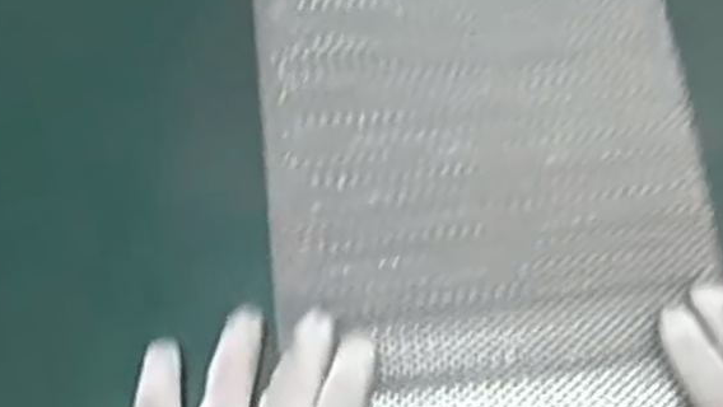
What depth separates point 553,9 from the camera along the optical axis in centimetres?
48.9

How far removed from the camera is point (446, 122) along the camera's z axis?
1.538 feet

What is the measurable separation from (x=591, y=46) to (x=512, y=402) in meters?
0.179

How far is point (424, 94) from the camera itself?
1.551ft

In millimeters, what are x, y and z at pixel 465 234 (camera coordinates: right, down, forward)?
(48, 15, 449)

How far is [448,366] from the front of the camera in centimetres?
42.7

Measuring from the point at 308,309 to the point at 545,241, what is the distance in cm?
11.2

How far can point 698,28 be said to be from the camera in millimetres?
564

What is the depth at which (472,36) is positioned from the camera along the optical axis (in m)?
0.484

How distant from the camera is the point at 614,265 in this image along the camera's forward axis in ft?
1.432

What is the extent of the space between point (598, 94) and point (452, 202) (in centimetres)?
8.9

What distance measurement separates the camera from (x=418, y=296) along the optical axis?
0.436 m

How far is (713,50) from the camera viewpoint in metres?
0.563

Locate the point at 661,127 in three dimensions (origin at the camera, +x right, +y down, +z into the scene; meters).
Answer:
(0.140, -0.035, 0.458)

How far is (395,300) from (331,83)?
11.1 cm

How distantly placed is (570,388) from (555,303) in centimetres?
3.9

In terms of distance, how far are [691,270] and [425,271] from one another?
0.118m

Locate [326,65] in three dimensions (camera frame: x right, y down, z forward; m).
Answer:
(-0.016, -0.066, 0.476)
